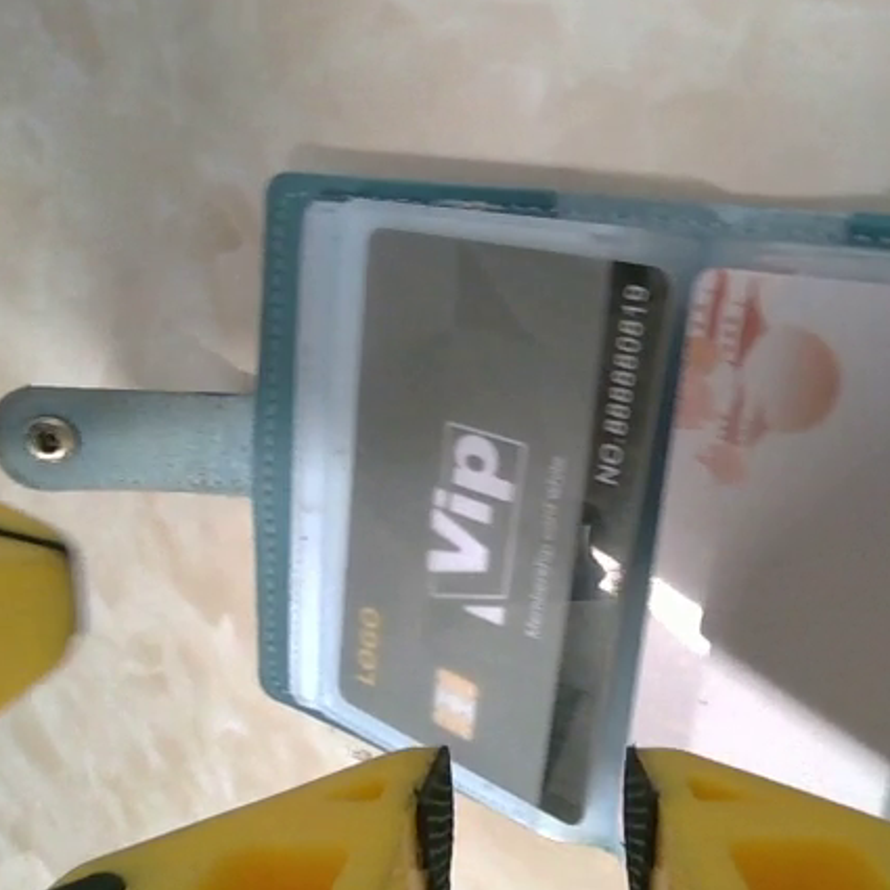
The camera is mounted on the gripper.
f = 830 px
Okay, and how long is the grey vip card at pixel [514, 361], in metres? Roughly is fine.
Roughly 0.08 metres.

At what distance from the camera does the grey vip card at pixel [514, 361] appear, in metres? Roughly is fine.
Looks like 0.12 metres.

